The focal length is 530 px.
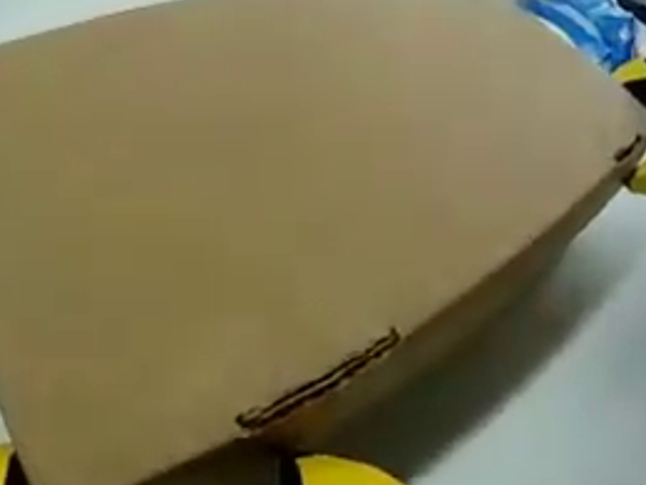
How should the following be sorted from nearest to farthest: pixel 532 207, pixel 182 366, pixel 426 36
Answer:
1. pixel 182 366
2. pixel 532 207
3. pixel 426 36

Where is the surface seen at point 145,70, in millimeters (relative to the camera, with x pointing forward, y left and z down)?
(146, 52, -52)

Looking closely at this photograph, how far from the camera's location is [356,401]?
12.6cm

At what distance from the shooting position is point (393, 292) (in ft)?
0.391

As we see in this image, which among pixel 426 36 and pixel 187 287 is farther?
pixel 426 36

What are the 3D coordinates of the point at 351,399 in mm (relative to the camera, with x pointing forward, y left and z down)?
(120, -8, 36)

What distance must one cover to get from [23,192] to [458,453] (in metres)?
0.184

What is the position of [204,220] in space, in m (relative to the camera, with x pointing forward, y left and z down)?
(0.117, 0.027, -0.005)

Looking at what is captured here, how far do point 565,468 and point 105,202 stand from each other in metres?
0.218

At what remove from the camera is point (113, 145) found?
0.125 meters

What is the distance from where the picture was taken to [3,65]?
0.448 ft

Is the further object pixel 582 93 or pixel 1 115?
pixel 582 93

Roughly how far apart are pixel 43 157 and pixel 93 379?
0.204 ft

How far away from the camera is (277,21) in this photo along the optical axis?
18.2 centimetres

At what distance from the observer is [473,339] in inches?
9.21

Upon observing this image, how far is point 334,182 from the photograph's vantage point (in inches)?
5.30

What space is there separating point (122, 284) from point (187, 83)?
0.072m

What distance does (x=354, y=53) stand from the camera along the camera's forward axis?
7.01 inches

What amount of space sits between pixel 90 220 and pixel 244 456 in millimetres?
63

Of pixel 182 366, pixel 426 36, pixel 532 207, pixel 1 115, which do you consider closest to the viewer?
pixel 182 366

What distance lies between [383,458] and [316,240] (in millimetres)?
110

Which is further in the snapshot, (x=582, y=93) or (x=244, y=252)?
(x=582, y=93)

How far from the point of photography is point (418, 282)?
12.3 centimetres
